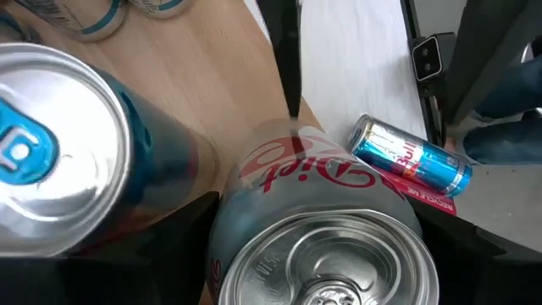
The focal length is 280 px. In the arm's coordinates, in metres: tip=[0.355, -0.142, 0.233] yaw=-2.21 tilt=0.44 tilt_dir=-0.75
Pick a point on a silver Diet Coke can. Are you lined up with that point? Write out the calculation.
Silver Diet Coke can: at (322, 237)
Going straight down, the gripper lands at: (298, 203)
Offset right in the image ≈ -0.001 m
Offset up in the image ≈ -0.004 m
Image right, in the arm's axes = (cos(yaw), sin(yaw)) = (cos(-2.21), sin(-2.21)) = (-0.597, -0.803)
Image up, in the arm's axes = (-sin(yaw), cos(yaw)) = (0.803, -0.597)
Move = offset right * image right + offset up * image up = -0.001 * (-0.597, -0.803) + (-0.004) * (0.803, -0.597) = (-0.003, 0.003) m
Goal = tip + move = (0.355, -0.142) + (-0.003, 0.003) = (0.352, -0.139) m
Length of the move = sqrt((-0.003)^2 + 0.003^2) = 0.004 m
Lined up (within 0.02 m)? 0.004 < 0.02, so yes
